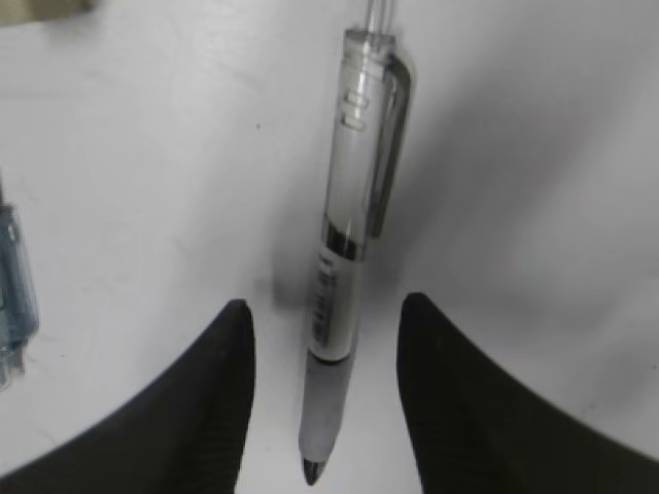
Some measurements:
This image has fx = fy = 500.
Tell me how far into the scene the surface at (377, 381) sits, measured from the camera. A rough figure will do.

150mm

From where this photo was taken, how far away is the surface at (20, 94)? A rough figure will do.

117mm

The surface at (589, 278) is how far from the camera? A rough figure will do.

132mm

At what distance from the camera does the surface at (630, 186) appear? A rough figure will do.

121mm

